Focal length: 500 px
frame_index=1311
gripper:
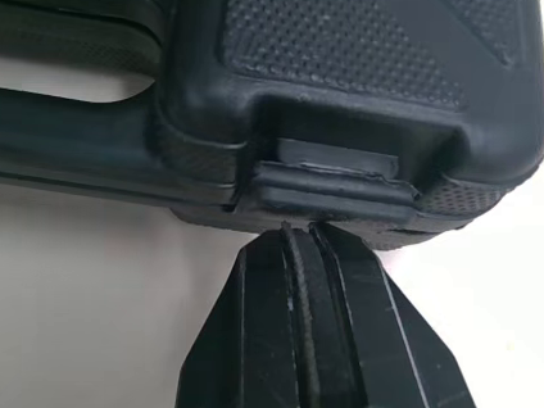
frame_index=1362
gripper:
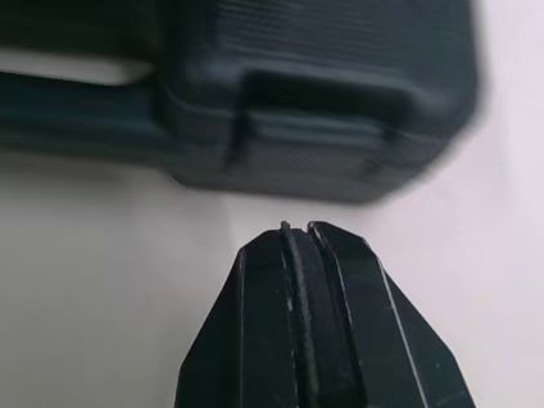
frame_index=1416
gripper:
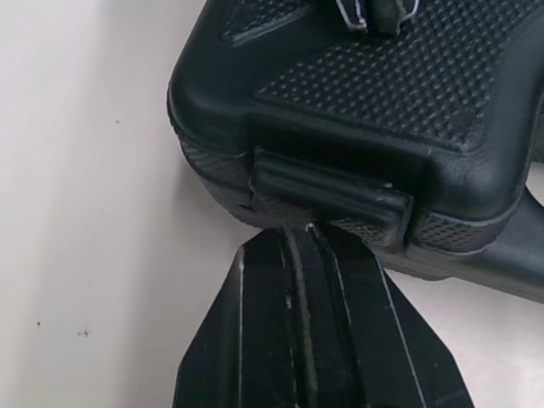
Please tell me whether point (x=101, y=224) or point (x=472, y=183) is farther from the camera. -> Point (x=101, y=224) is farther.
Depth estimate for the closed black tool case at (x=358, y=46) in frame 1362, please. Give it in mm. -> Approximately 100 mm.
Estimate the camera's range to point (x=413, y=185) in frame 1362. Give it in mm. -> It's 148 mm away.
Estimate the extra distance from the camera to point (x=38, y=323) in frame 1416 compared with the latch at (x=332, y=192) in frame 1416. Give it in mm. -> Something like 45 mm.
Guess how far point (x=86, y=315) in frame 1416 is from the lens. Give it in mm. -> Estimated at 128 mm.
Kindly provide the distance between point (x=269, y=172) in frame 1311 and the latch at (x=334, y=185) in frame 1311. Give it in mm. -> Just about 11 mm.
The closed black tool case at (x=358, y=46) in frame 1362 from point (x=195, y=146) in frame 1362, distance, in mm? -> I get 40 mm.
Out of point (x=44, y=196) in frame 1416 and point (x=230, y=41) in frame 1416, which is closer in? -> Closer: point (x=230, y=41) in frame 1416
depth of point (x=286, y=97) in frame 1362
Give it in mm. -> Looks like 100 mm.
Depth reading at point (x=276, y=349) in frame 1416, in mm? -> 62 mm or so.
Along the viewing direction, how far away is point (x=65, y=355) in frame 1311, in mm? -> Depth: 106 mm.
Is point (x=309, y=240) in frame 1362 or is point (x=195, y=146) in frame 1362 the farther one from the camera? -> Farther: point (x=195, y=146) in frame 1362
